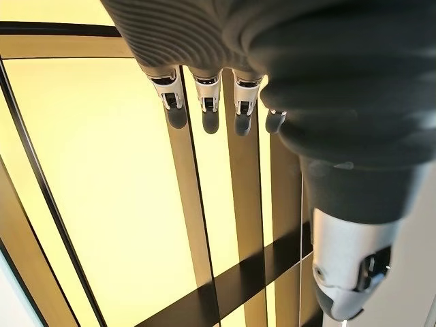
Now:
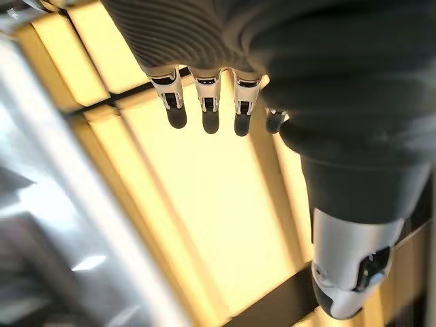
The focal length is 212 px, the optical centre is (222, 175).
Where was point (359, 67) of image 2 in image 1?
on the gripper
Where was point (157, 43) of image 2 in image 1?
on the gripper
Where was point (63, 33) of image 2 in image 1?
out of view
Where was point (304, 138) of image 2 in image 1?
on the gripper
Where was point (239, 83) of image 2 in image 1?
on the gripper
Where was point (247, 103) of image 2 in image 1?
on the gripper
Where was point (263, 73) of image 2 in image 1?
on the gripper
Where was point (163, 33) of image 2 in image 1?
on the gripper
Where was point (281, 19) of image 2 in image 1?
on the gripper
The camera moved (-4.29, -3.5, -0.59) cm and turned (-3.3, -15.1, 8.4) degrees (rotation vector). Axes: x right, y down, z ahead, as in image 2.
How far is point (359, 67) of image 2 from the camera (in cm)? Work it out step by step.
In image 1: it moves with the camera, so can't triangulate
Depth by eye ≈ 4.7 cm
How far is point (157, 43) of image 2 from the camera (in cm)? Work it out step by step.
In image 1: it moves with the camera, so can't triangulate
Depth by eye ≈ 8.0 cm
